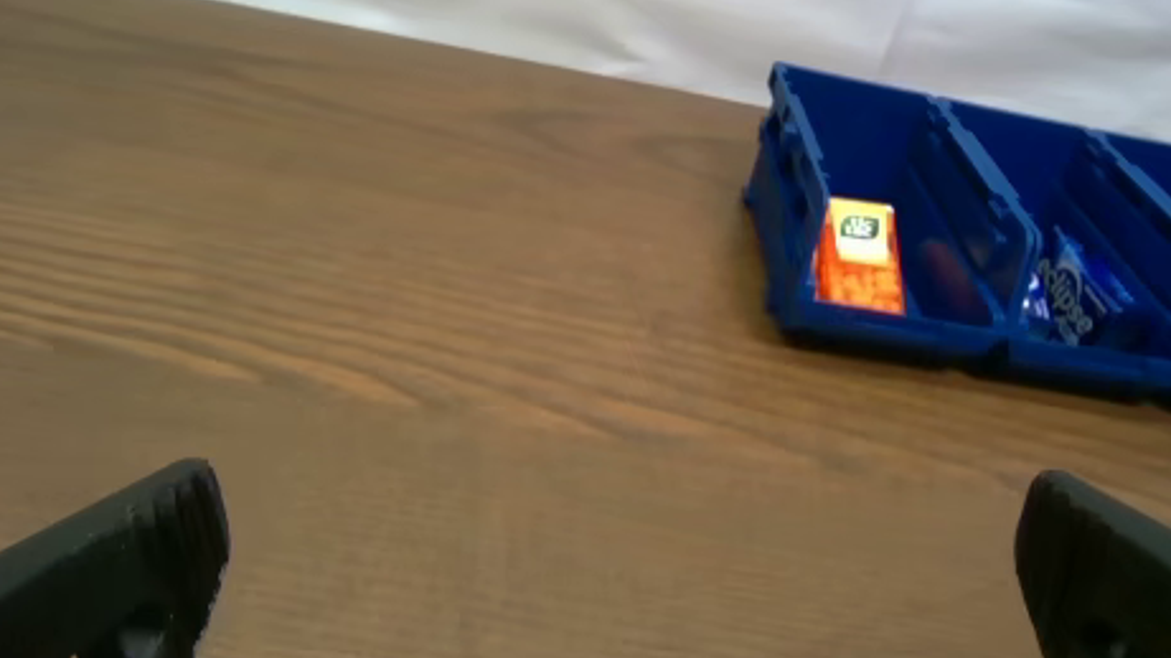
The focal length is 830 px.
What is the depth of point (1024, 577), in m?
0.091
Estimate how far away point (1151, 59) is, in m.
0.584
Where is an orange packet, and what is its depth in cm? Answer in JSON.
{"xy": [857, 273], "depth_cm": 38.5}
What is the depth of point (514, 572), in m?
0.268
